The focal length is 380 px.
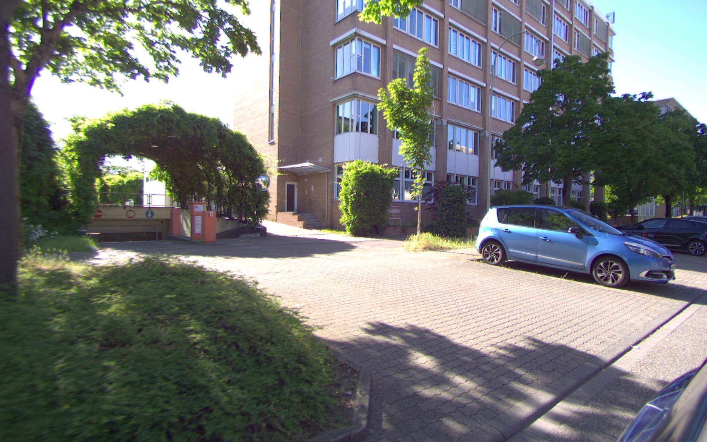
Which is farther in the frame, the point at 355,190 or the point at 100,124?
the point at 355,190

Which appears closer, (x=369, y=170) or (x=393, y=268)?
(x=393, y=268)

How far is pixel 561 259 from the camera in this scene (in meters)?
8.76

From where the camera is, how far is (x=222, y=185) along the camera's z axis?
21.7 meters

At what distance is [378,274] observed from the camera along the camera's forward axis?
24.5 feet

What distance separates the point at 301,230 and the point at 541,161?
41.7 feet

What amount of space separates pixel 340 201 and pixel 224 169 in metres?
7.00

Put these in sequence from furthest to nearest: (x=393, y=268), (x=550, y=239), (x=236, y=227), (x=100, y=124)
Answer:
1. (x=236, y=227)
2. (x=100, y=124)
3. (x=550, y=239)
4. (x=393, y=268)

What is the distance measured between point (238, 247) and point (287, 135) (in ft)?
51.2

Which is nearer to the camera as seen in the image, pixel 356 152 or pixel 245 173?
pixel 245 173

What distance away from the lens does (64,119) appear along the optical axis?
1497 centimetres

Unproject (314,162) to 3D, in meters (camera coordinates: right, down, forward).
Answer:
(-2.25, -3.27, 22.09)

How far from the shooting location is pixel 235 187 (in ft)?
62.6

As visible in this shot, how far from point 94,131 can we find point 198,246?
6603 mm

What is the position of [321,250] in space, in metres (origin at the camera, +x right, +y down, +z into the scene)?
(-0.91, 0.81, 10.86)

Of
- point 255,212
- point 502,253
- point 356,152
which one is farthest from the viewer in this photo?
point 356,152

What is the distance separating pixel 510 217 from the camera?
9.82 metres

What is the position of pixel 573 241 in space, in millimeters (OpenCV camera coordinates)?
(4968, 448, 8545)

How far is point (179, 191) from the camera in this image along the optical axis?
28054 mm

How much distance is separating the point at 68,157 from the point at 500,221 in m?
15.8

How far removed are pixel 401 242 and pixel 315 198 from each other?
1122 cm

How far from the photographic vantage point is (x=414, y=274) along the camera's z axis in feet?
24.8

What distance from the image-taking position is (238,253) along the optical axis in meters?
9.67
